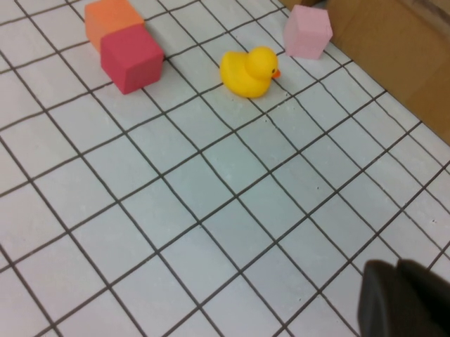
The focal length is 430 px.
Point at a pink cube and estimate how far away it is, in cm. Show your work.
Location: (308, 31)
Opposite edges: (284, 28), (332, 36)
Apparent span = sqrt((332 - 284)^2 + (36 - 28)^2) = 49 px
Physical span: about 5.1 cm
Depth = focal length * physical span / apparent span = 430 * 5.1 / 49 = 44.8 cm
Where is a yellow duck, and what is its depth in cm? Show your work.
Location: (247, 72)
Opposite edges: (220, 78), (277, 69)
Apparent span = sqrt((277 - 220)^2 + (78 - 69)^2) = 58 px
Physical span: about 5.2 cm
Depth = focal length * physical span / apparent span = 430 * 5.2 / 58 = 38.6 cm
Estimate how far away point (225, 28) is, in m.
0.43
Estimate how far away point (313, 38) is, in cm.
41.8
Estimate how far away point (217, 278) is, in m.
0.31
